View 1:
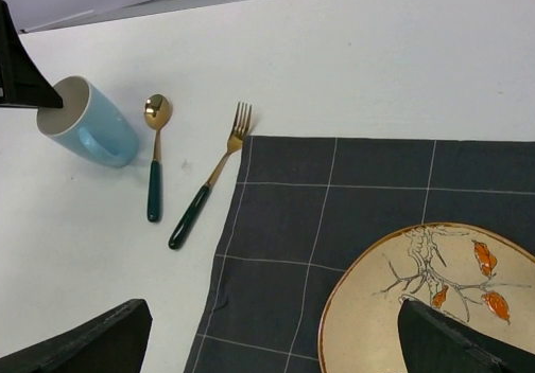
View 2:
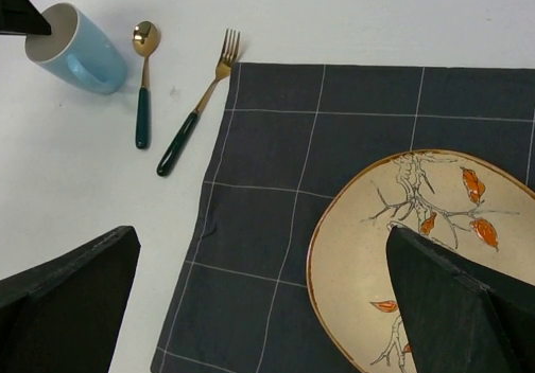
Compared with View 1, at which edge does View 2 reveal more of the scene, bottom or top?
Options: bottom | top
bottom

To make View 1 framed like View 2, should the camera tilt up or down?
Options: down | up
down

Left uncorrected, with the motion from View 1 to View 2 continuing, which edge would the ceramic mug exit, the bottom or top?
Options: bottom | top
top

